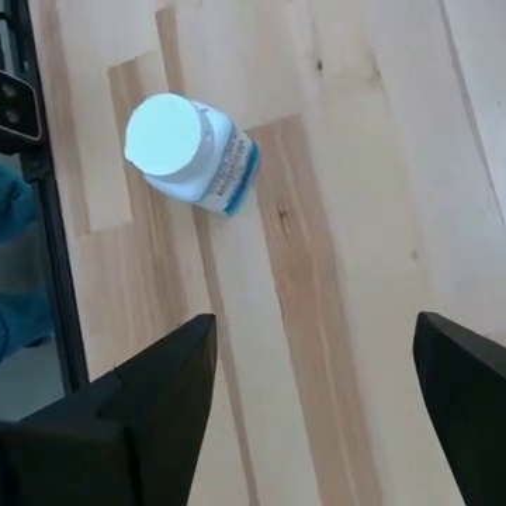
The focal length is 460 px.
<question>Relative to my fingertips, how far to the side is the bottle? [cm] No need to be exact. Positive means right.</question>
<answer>-5</answer>
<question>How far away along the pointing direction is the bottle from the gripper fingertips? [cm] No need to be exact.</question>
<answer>12</answer>
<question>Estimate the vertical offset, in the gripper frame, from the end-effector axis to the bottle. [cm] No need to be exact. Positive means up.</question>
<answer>3</answer>
